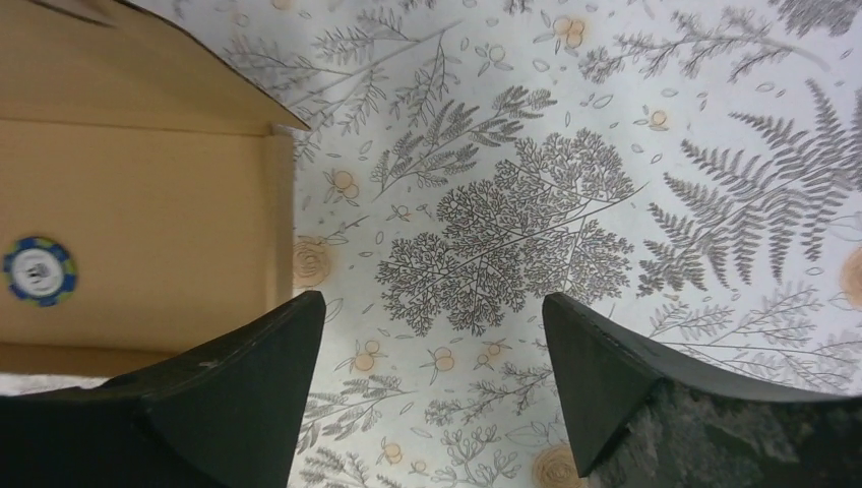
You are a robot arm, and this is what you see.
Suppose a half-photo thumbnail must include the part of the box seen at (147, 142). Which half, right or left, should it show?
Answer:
left
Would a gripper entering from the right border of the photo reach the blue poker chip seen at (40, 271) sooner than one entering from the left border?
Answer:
no
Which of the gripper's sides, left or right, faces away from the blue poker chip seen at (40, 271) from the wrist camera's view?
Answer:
right
